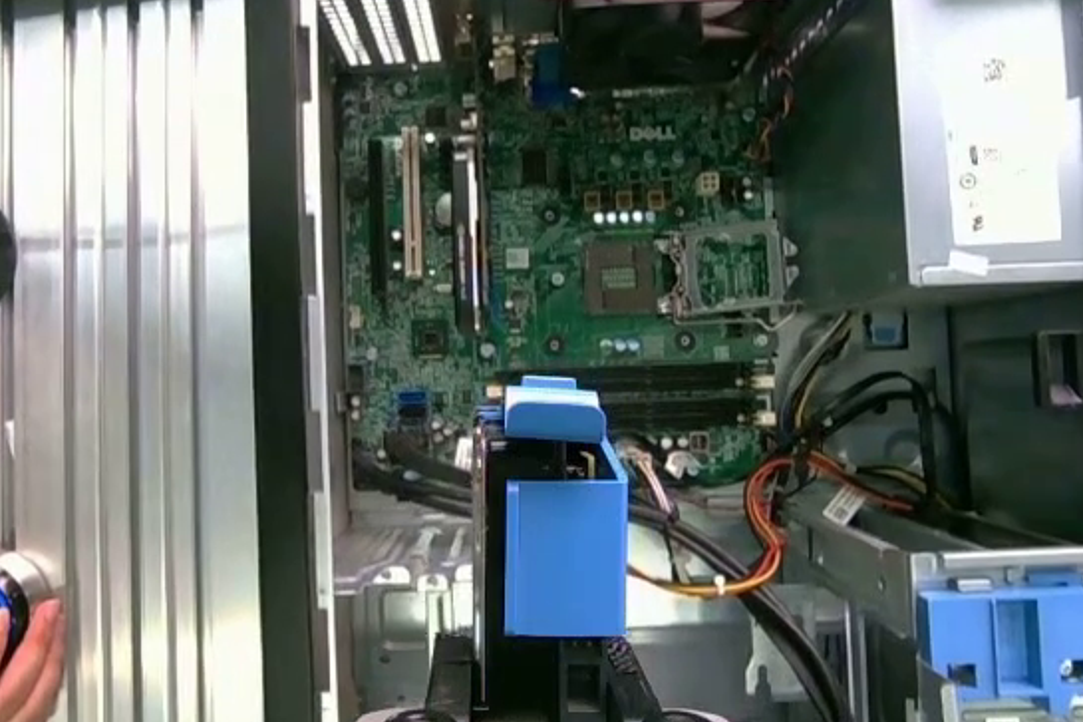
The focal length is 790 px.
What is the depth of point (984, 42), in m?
0.313
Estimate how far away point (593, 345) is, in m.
0.453
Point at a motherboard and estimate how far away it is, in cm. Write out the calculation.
Pixel: (579, 237)
Opposite edges: (346, 260), (783, 293)
Size in pixels = √((783 - 346)² + (293 - 260)²) = 438 px
True size ≈ 24.7 cm
Depth = focal length · true size / size in pixels = 790 · 24.7 / 438 = 44.6 cm
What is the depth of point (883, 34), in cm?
32.2
